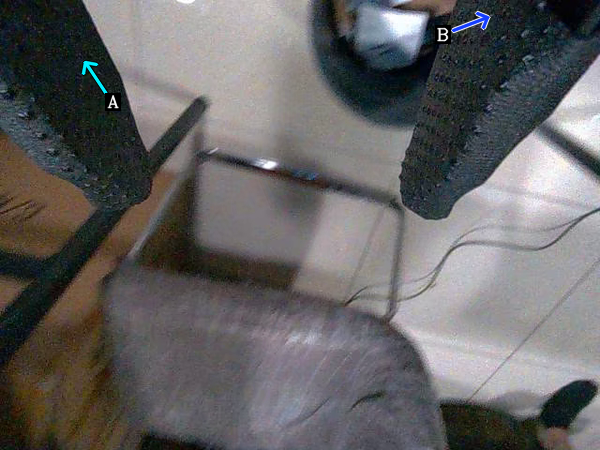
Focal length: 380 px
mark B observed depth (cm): 6.2
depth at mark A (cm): 7.4
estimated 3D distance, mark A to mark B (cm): 7.3
